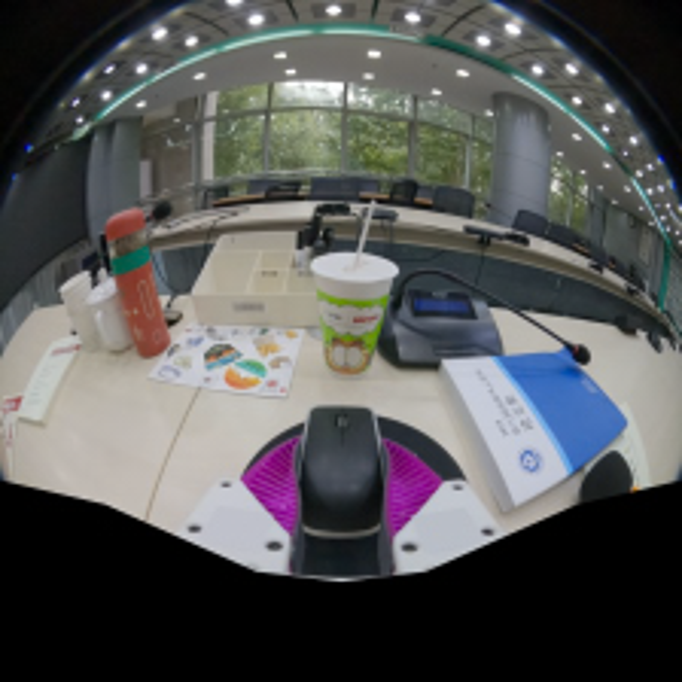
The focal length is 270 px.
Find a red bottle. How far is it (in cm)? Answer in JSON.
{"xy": [126, 232], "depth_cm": 23.5}
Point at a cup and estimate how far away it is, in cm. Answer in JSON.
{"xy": [351, 299], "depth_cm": 25.6}
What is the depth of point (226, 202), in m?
3.21
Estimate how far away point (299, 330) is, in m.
0.41
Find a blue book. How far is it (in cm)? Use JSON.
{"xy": [537, 421], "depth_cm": 23.2}
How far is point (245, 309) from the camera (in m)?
0.40
